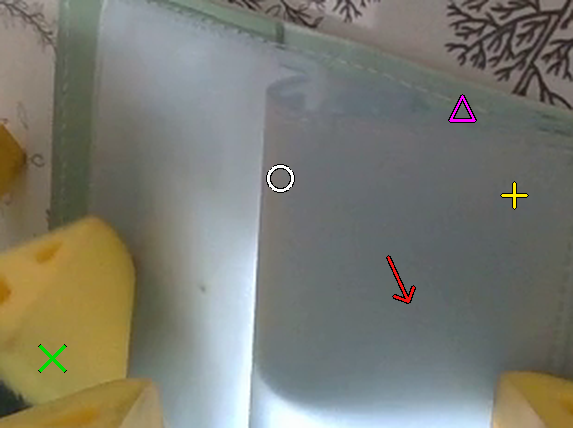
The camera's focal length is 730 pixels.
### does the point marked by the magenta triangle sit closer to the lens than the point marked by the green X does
Yes.

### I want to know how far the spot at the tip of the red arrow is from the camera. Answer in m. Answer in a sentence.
The depth is 0.098 metres.

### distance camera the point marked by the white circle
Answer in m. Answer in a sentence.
It's roughly 0.106 metres from the lens.

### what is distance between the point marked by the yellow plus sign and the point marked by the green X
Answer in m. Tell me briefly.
Roughly 0.076 metres in a straight line.

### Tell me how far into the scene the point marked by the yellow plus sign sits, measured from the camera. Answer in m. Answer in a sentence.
The camera is 0.086 metres from the point marked by the yellow plus sign.

